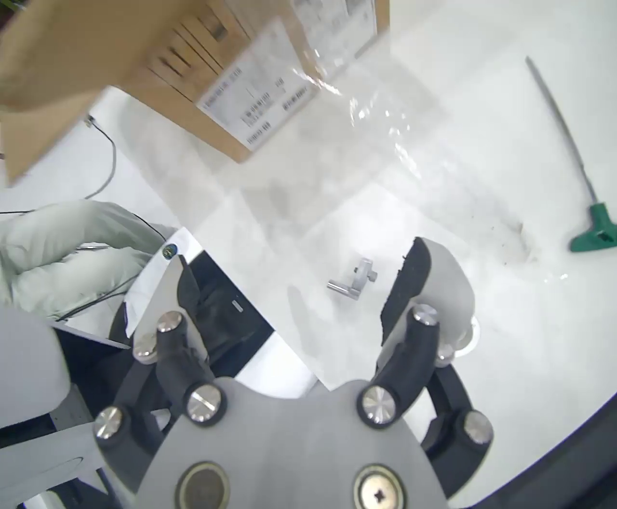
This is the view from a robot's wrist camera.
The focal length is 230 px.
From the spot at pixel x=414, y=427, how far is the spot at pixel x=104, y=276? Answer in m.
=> ~0.817 m
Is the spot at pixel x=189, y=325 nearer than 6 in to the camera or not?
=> Yes
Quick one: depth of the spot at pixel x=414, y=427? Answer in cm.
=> ~21.3 cm
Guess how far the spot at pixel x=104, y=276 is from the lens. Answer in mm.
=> ~655 mm
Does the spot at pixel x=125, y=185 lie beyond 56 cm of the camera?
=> Yes
